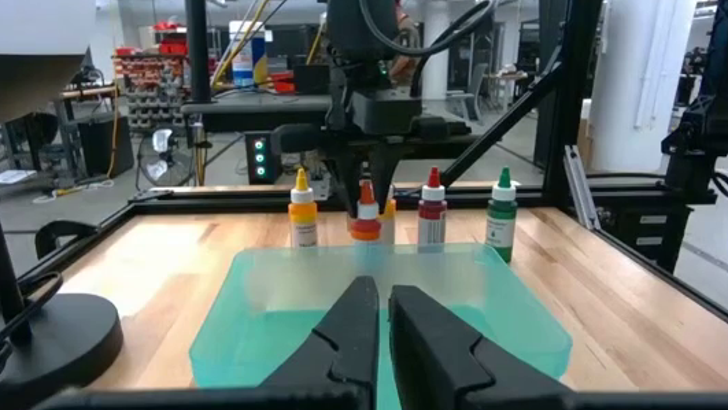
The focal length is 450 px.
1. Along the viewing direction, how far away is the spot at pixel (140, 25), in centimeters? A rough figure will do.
459 cm
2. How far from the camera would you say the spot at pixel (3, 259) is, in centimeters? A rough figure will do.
35 cm
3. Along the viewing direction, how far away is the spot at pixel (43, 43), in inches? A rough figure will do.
13 in
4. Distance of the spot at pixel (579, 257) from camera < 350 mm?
Nope
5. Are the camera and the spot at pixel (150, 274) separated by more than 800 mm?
Nope
